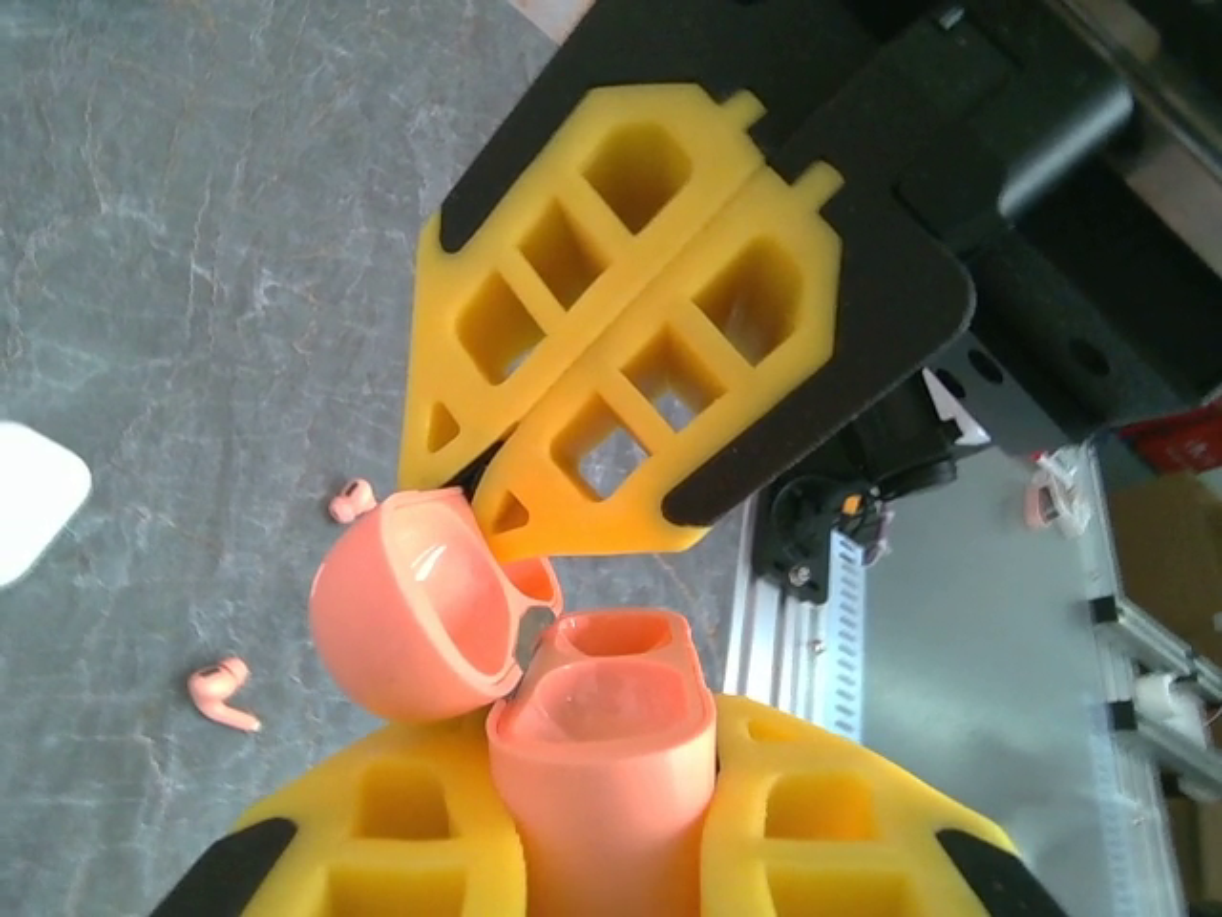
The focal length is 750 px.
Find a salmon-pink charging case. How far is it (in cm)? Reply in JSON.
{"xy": [417, 610], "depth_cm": 6.4}
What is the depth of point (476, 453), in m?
0.091
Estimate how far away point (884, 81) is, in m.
0.069
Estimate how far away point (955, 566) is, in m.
0.681
